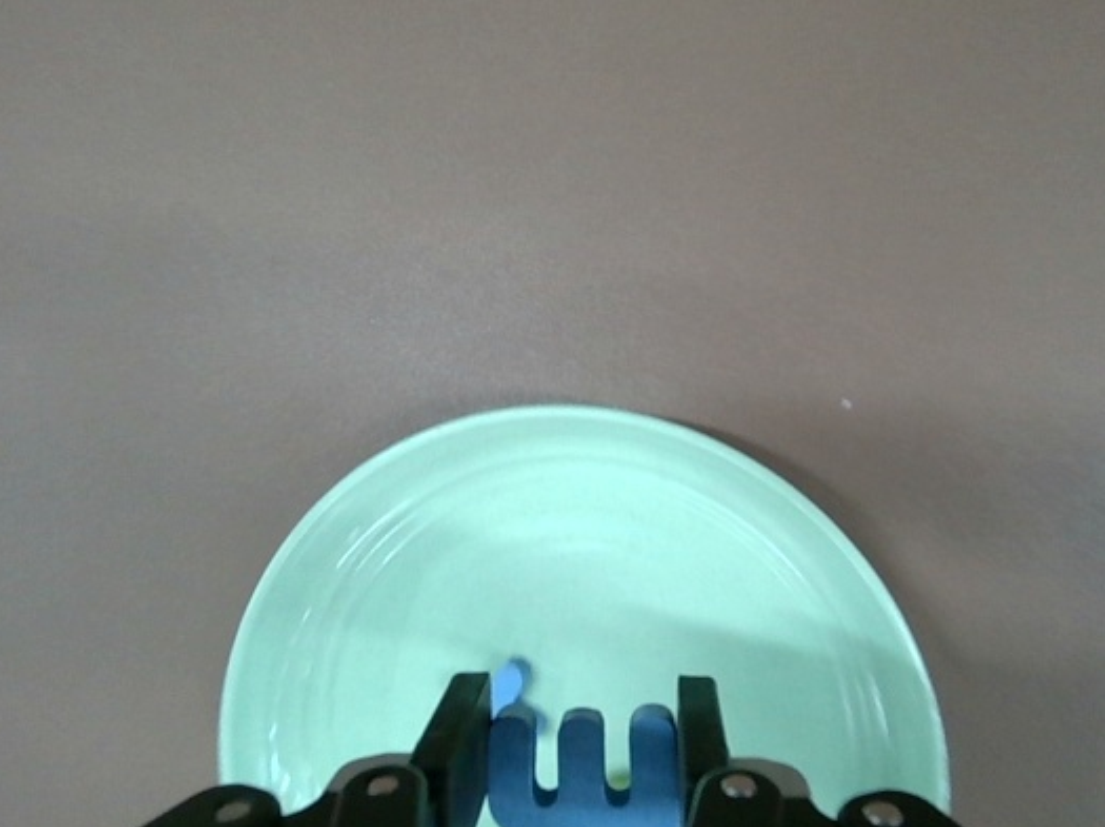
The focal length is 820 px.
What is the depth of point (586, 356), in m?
0.241
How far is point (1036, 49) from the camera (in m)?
0.222
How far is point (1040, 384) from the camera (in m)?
0.224
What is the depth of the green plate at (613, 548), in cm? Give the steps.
Physical size ≈ 17.6 cm
Opposite edges: (250, 606), (898, 611)
Size in pixels = √((898 − 250)² + (611 − 606)²) = 648 px
Distance = focal length × physical size / size in pixels = 820 × 17.6 / 648 = 22.3 cm
